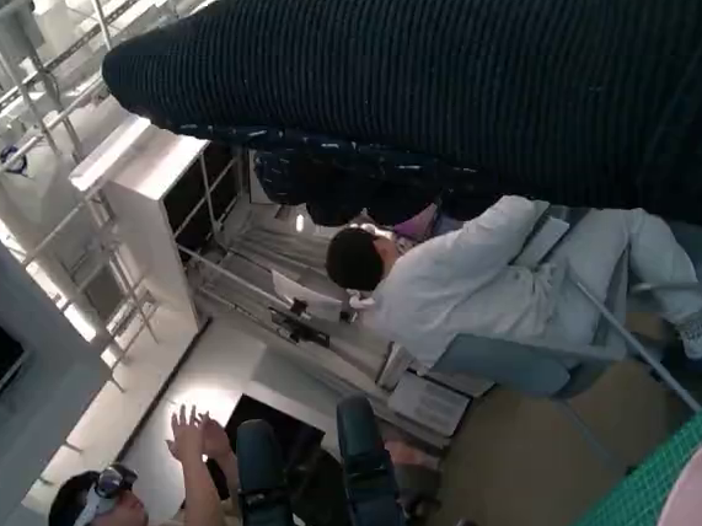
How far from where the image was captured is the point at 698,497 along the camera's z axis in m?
0.282

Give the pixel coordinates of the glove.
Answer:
[459,87]

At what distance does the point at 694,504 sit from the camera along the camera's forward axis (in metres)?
0.282

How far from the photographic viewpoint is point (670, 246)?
1.375 metres

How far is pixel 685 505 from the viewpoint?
283 mm

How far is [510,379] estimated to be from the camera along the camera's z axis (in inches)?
55.00
